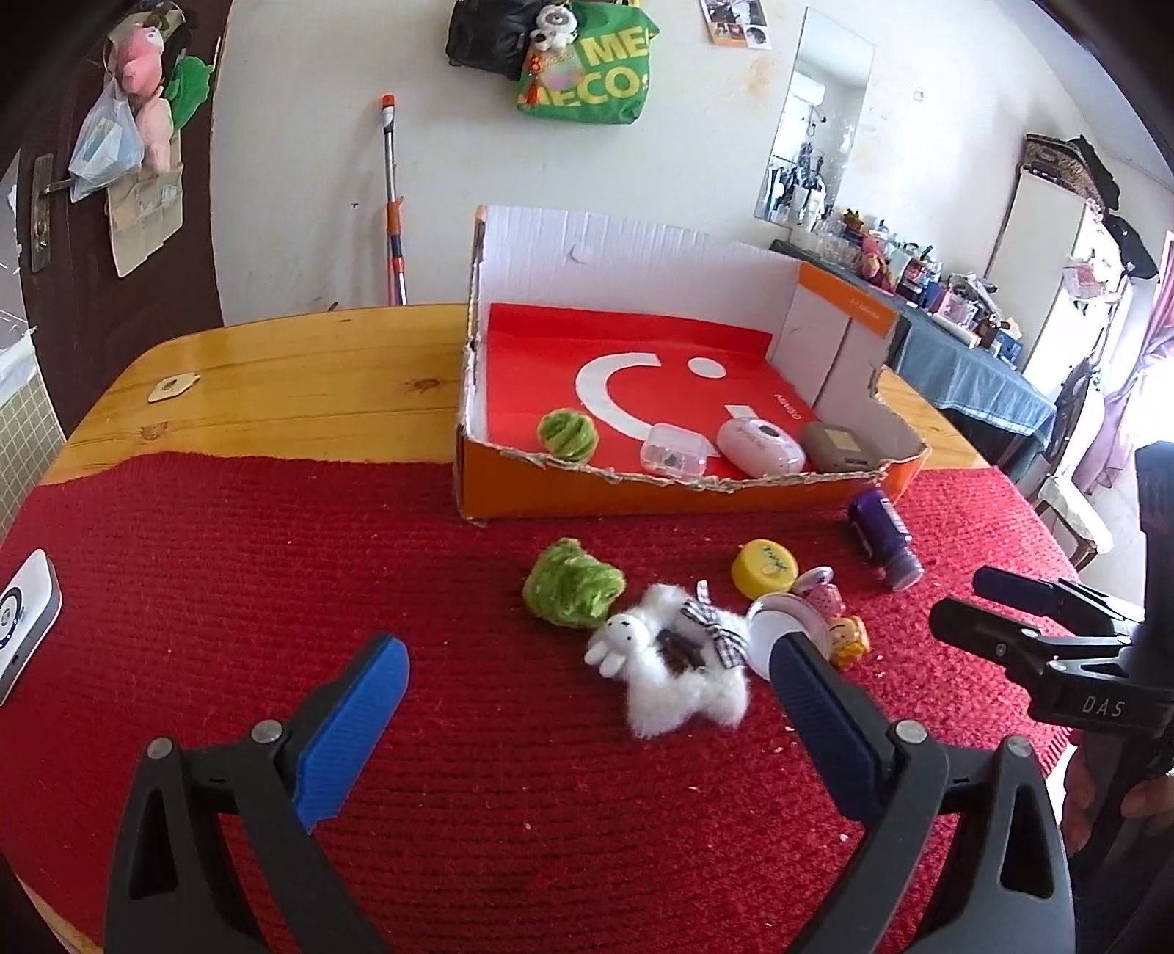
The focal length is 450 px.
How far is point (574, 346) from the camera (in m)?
0.341
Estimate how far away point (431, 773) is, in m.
0.120
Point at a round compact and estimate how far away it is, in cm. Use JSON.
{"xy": [780, 614], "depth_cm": 18.3}
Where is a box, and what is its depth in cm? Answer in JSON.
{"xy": [748, 306], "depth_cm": 35.3}
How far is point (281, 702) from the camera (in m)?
0.122
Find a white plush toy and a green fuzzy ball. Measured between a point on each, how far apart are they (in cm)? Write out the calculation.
White plush toy: pixel (662, 697), depth ≈ 14.0 cm
Green fuzzy ball: pixel (572, 591), depth ≈ 15.4 cm
Gap in the image plane ≈ 4.6 cm
Depth gap = 15.4 - 14.0 = 1.4 cm
Total distance = sqrt(gap in the image plane^2 + depth gap^2) = sqrt(4.6^2 + 1.4^2) = 4.8 cm
